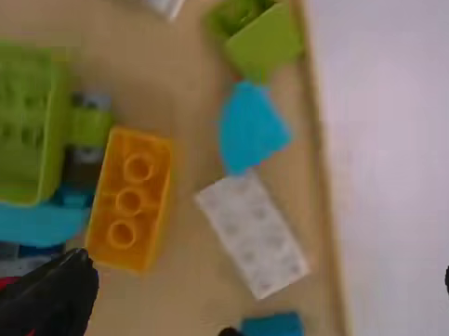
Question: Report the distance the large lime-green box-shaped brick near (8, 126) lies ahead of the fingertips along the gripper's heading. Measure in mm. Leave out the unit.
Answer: 71

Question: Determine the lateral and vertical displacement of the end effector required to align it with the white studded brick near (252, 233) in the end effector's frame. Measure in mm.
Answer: left by 8, down by 54

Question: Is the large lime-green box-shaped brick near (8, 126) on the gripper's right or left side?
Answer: left

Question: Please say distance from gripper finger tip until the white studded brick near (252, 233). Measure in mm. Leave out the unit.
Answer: 94

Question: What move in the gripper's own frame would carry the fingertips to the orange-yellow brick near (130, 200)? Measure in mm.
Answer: left by 64, down by 27, forward by 69

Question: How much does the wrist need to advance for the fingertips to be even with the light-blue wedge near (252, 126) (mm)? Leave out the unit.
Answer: 78

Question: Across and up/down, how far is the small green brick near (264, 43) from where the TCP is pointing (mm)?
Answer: left by 2, up by 39

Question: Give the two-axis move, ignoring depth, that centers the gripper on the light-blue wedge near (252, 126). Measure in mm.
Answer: left by 7, up by 6

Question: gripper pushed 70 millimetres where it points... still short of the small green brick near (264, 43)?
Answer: Yes

